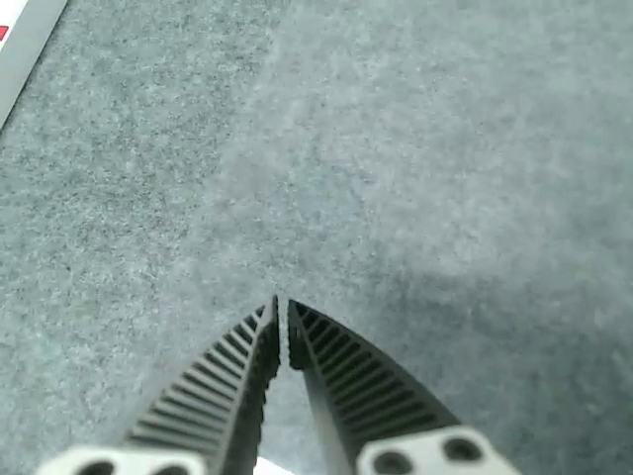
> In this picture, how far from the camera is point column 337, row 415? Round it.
Its depth is about 9 cm.
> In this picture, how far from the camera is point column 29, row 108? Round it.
Its depth is about 25 cm.
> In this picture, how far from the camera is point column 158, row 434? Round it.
Its depth is about 8 cm.
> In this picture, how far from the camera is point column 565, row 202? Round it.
Its depth is about 18 cm.
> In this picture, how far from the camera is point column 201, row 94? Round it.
Its depth is about 23 cm.
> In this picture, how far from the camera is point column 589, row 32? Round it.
Its depth is about 20 cm.
